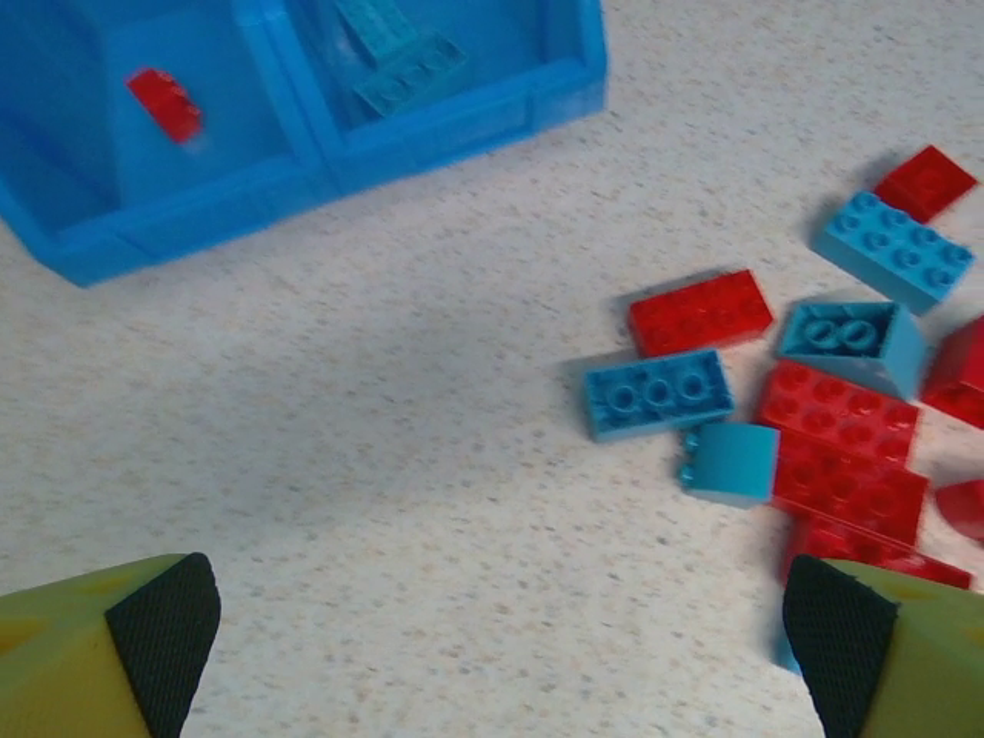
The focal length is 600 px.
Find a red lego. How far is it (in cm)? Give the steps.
Pixel: (723, 311)
Opposite edges: (634, 339), (763, 298)
Span in the image = sqrt((763 - 634)^2 + (339 - 298)^2) = 135 px
True span ≈ 6.5 cm
Distance = focal length * true span / span in the image = 600 * 6.5 / 135 = 28.9 cm
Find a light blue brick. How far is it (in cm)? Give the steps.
Pixel: (900, 257)
Opposite edges: (834, 218), (951, 287)
Span in the image = sqrt((951 - 834)^2 + (287 - 218)^2) = 136 px
True span ≈ 6.1 cm
Distance = focal length * true span / span in the image = 600 * 6.1 / 136 = 26.9 cm
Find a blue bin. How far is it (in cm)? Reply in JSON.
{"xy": [103, 199], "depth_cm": 34.9}
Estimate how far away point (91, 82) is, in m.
0.38
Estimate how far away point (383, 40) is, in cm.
36.3
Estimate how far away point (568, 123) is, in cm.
35.9
